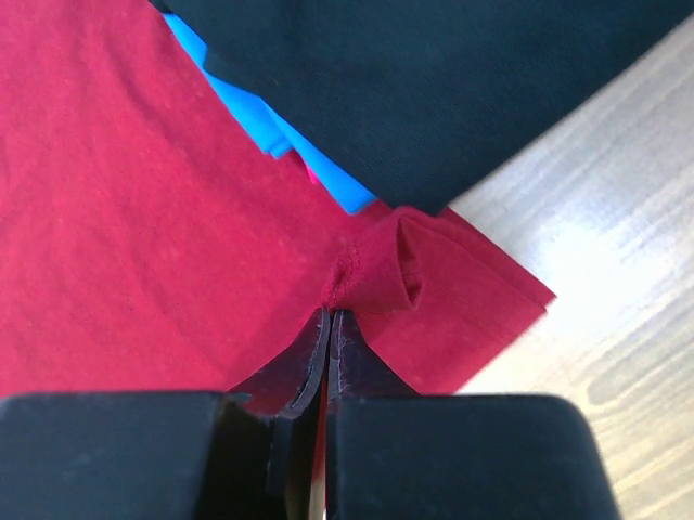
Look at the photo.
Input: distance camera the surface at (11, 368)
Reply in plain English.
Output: In this image, the depth of the surface at (11, 368) is roughly 267 millimeters.
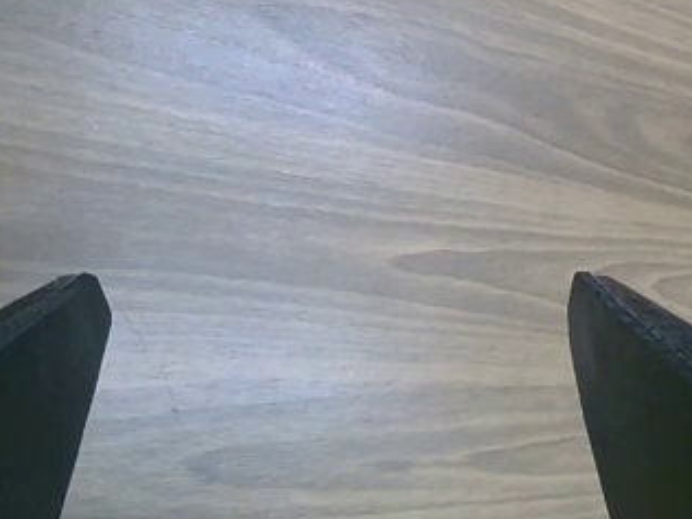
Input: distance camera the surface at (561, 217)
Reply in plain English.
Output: In this image, the depth of the surface at (561, 217) is roughly 331 millimeters.
